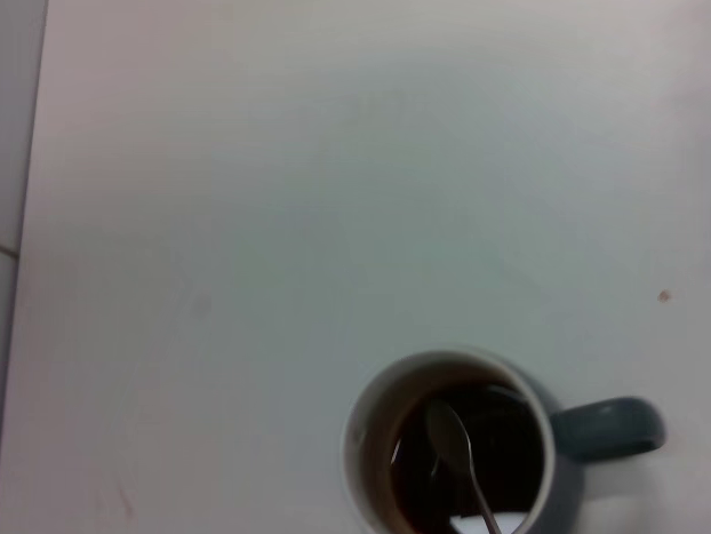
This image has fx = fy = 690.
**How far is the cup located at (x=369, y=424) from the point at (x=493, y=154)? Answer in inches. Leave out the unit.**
6.8

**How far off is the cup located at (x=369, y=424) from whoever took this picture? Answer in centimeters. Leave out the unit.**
29.1

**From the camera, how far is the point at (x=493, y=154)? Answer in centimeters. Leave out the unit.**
38.6

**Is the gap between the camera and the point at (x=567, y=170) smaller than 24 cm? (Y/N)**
N

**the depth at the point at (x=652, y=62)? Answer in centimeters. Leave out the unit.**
37.4

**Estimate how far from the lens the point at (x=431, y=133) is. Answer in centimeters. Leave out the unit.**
40.4

